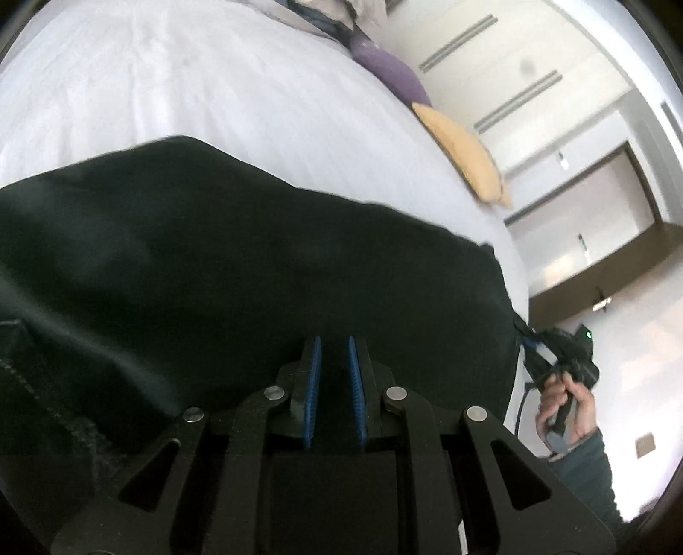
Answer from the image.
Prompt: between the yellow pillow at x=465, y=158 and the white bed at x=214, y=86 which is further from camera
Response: yellow pillow

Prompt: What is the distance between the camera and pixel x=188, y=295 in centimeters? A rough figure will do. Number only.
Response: 10

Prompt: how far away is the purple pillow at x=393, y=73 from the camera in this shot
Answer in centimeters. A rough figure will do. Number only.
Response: 70

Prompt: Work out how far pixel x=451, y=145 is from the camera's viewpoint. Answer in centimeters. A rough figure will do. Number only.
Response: 72

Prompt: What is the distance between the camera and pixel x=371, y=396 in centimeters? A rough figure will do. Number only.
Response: 8

